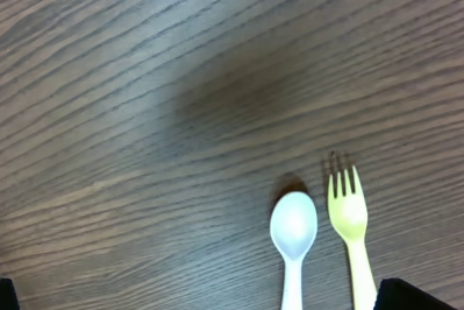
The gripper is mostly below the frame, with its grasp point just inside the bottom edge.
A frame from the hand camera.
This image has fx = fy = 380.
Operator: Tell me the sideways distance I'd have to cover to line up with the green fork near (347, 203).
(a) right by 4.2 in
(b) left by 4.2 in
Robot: a
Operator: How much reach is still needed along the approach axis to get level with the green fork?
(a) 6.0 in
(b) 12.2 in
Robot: a
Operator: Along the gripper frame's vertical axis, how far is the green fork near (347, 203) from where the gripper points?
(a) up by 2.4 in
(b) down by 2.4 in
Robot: b
